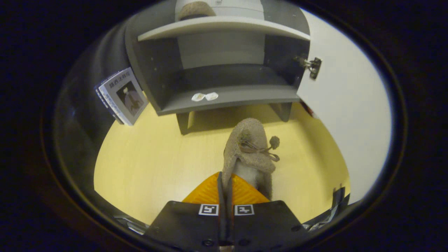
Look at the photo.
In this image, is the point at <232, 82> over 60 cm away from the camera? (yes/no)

No.

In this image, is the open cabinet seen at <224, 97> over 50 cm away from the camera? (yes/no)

No.

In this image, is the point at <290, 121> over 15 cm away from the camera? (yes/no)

Yes.

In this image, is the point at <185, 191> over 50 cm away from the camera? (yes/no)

No.

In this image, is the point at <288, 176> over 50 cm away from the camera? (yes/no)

No.

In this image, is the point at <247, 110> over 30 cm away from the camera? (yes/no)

Yes.

